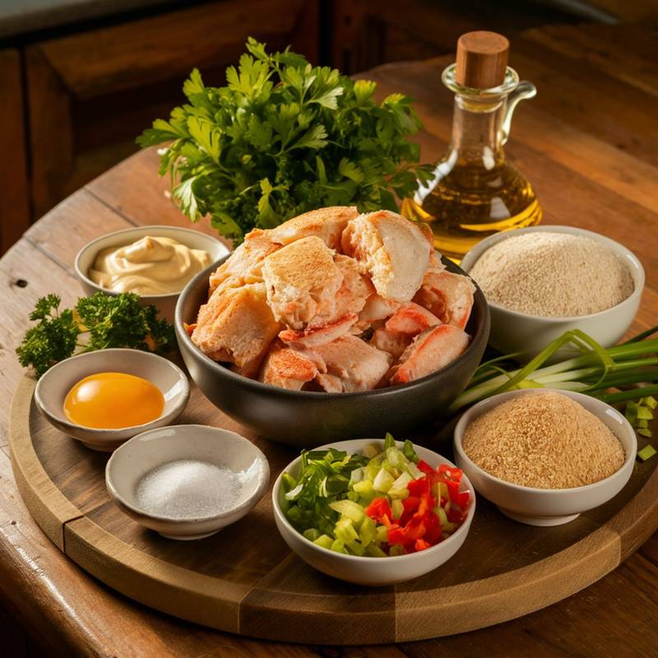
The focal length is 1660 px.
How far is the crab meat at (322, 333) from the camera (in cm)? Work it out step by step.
Edge pixels: (278, 338), (358, 319)
Real size ≈ 4.5 cm
Size in pixels = sqrt((358 - 278)^2 + (338 - 319)^2) = 82 px
Depth = focal length * real size / size in pixels = 1660 * 4.5 / 82 = 91.1 cm
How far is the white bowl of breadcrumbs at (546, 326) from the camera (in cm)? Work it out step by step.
Edge pixels: (462, 268), (643, 268)
Real size ≈ 11.3 cm
Size in pixels = 643 - 462 = 181 px
Depth = focal length * real size / size in pixels = 1660 * 11.3 / 181 = 103.6 cm
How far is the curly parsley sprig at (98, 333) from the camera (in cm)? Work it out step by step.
Edge pixels: (16, 355), (172, 325)
Real size ≈ 9.8 cm
Size in pixels = sqrt((172 - 16)^2 + (355 - 325)^2) = 159 px
Depth = focal length * real size / size in pixels = 1660 * 9.8 / 159 = 102.3 cm
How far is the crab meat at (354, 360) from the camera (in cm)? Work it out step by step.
Edge pixels: (319, 356), (389, 356)
Real size ≈ 3.9 cm
Size in pixels = 389 - 319 = 70 px
Depth = focal length * real size / size in pixels = 1660 * 3.9 / 70 = 92.5 cm
